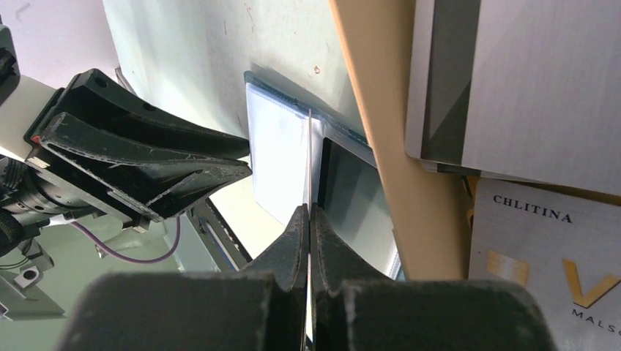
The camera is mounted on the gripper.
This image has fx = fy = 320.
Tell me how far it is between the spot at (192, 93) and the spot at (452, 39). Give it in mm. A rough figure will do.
The distance separating the spot at (192, 93) and the spot at (452, 39) is roughly 302 mm.
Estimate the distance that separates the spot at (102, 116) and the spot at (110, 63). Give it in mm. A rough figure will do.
The straight-line distance between the spot at (102, 116) and the spot at (110, 63) is 569 mm.
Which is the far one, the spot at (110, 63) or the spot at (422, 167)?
Measured from the camera, the farther of the spot at (110, 63) and the spot at (422, 167) is the spot at (110, 63).
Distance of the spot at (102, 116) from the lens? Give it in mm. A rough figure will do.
The z-distance from the camera to the spot at (102, 116) is 218 mm.
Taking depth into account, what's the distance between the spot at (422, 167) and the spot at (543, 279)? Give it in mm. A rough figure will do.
Straight-line distance, the spot at (422, 167) to the spot at (543, 279): 44 mm.
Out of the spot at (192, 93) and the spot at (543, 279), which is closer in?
Measured from the camera, the closer of the spot at (192, 93) and the spot at (543, 279) is the spot at (543, 279).
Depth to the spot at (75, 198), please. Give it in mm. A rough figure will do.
From the lens, the spot at (75, 198) is about 229 mm away.
